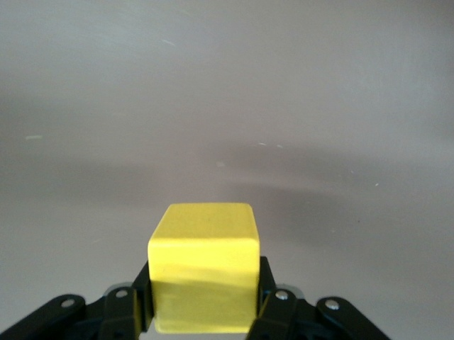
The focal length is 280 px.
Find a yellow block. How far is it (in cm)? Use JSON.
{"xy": [203, 246], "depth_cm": 12.0}
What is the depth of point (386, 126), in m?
0.316
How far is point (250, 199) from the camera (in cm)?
34.1
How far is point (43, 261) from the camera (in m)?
0.367
